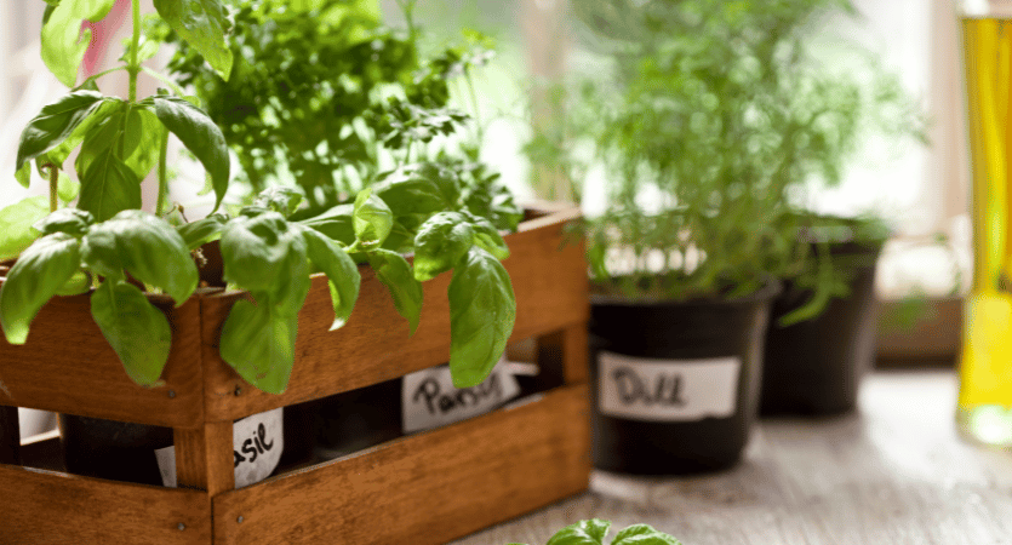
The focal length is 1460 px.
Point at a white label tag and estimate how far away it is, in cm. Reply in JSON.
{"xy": [667, 388], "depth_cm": 94.0}
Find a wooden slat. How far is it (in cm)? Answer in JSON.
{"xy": [388, 331], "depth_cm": 77.6}
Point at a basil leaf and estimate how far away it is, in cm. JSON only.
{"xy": [479, 316], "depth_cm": 70.1}
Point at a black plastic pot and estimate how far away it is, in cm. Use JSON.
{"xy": [675, 380], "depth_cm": 93.8}
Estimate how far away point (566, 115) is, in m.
1.018
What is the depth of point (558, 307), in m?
0.887
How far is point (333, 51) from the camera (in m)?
0.838
